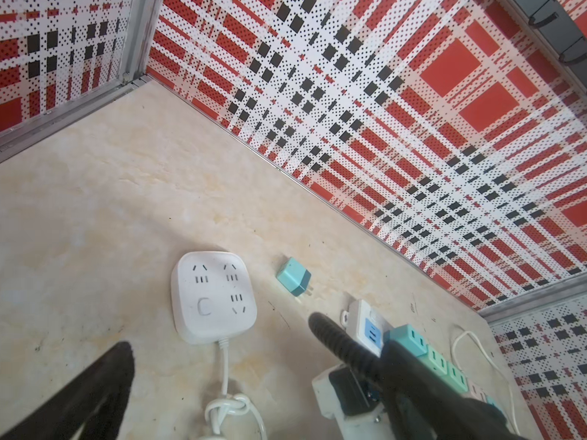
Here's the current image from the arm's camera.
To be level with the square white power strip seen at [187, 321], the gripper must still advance 13.1 centimeters.
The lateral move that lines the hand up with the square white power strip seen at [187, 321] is 7.1 centimeters left.
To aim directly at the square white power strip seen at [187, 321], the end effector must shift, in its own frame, down.
